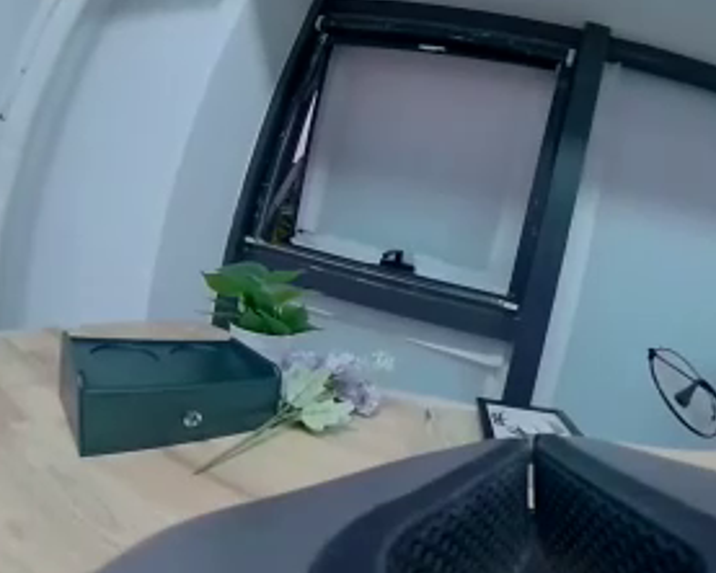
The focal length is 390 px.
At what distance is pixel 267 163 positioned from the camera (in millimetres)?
1282

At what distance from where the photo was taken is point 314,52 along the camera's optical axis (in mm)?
1237

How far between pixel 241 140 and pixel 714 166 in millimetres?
1436

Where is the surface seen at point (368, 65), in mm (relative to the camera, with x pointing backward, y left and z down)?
(-1264, 9, -745)

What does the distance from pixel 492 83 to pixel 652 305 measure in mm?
858

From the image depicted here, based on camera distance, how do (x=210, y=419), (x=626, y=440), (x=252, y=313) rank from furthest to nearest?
(x=626, y=440), (x=252, y=313), (x=210, y=419)

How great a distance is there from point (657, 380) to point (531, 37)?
3.663 feet

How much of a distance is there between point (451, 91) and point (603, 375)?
101.0 centimetres

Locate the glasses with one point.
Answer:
(688,388)

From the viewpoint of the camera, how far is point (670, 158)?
83.5 centimetres

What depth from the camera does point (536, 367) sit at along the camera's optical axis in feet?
3.04

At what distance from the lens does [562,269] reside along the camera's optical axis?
973 mm

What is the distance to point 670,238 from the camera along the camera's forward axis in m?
0.85

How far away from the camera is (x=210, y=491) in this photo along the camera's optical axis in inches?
15.45

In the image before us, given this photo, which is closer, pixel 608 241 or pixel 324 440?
pixel 324 440

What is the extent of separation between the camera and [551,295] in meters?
0.91

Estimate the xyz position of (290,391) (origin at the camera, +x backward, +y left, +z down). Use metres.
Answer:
(-0.554, 0.093, 0.139)

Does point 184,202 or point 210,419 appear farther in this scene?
point 184,202
